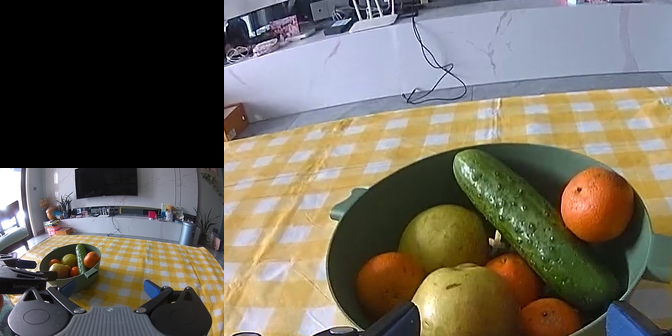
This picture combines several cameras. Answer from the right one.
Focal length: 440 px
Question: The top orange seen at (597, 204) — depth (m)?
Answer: 0.26

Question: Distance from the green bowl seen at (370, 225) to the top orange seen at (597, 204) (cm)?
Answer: 16

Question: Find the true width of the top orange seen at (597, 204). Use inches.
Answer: 2

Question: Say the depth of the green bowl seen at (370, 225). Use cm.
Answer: 30

